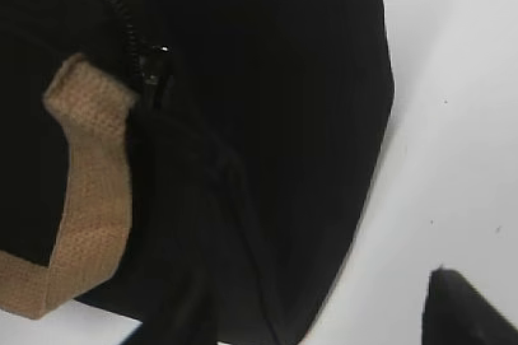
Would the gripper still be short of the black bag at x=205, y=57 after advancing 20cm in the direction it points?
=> Nope
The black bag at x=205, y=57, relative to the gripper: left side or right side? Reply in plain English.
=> The lateral correction needed for the black bag at x=205, y=57 is to the left.
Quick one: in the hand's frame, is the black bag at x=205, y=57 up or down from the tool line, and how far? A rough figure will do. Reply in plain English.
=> Relative to where the jaws point in the wrist view, the black bag at x=205, y=57 is 4cm up.
